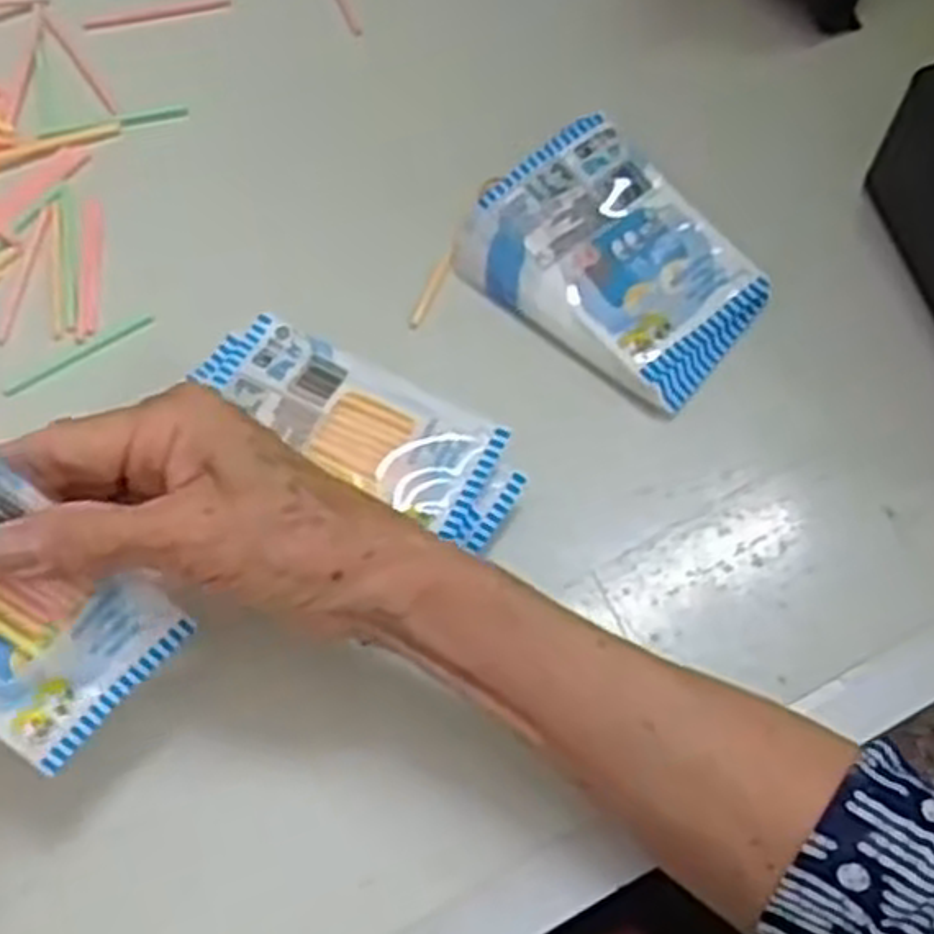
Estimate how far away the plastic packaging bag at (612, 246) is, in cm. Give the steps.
Edge pixels: (486, 184), (713, 372)
Real span ≈ 11.7 cm
Apparent span = √((713 − 486)² + (372 − 184)²) = 295 px
Focal length ≈ 1210 px
Depth = focal length × real span / apparent span = 1210 × 11.7 / 295 = 48.0 cm
